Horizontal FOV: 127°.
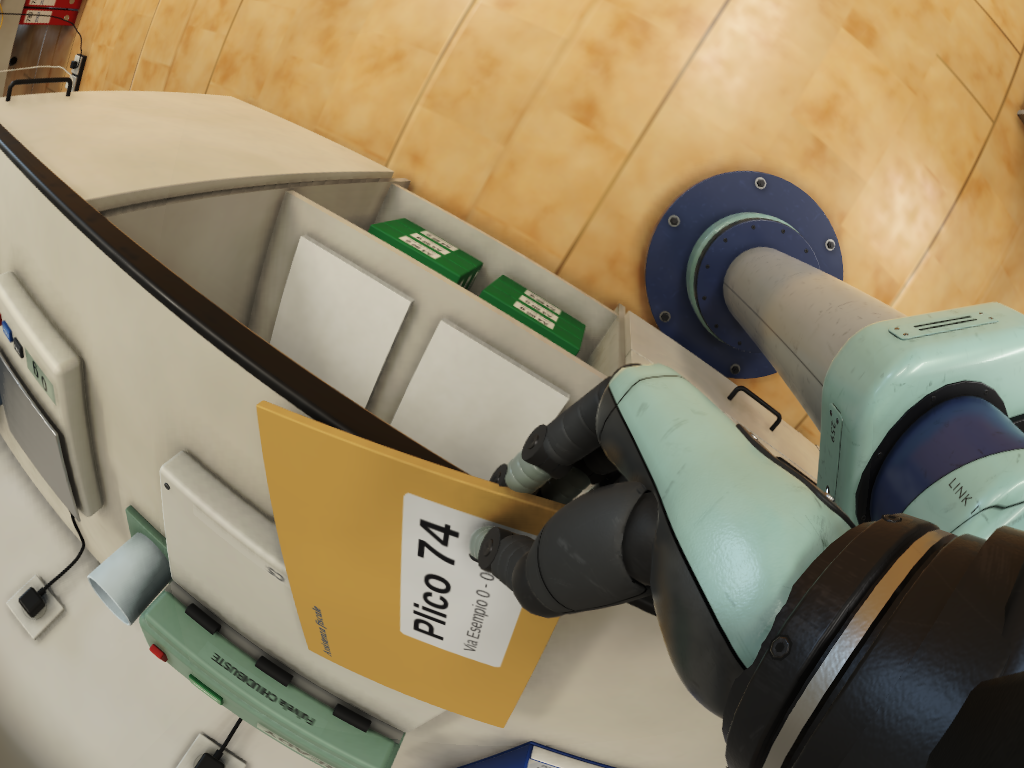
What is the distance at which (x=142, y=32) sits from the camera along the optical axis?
942mm

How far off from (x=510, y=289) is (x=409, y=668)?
761mm

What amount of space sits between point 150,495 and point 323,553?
0.871ft

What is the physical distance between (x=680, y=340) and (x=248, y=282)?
0.889 m

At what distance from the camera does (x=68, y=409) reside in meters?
0.285

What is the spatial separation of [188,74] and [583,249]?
1.403m

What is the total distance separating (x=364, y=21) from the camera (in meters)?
0.869

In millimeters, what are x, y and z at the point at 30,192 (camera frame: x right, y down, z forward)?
(-451, -179, 232)

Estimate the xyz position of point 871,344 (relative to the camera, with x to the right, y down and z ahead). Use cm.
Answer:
(27.5, -3.0, 27.7)

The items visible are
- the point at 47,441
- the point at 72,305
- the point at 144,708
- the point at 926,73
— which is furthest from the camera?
the point at 926,73

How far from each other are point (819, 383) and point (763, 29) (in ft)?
2.870

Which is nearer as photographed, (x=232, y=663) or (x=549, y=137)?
(x=232, y=663)

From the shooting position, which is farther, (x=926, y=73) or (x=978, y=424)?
(x=926, y=73)

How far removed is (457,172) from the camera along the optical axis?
0.999m

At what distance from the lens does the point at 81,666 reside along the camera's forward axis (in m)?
0.379

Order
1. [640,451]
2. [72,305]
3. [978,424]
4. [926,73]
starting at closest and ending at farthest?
1. [640,451]
2. [978,424]
3. [72,305]
4. [926,73]

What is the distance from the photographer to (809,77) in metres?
0.717

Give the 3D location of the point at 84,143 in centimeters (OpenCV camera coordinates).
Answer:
(-57.7, -32.5, 36.8)

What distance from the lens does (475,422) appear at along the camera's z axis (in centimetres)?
68.8

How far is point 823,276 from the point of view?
52.0 centimetres

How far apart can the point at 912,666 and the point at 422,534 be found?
0.189 metres

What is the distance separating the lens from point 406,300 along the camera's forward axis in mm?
631

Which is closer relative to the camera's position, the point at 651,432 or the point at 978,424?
the point at 651,432
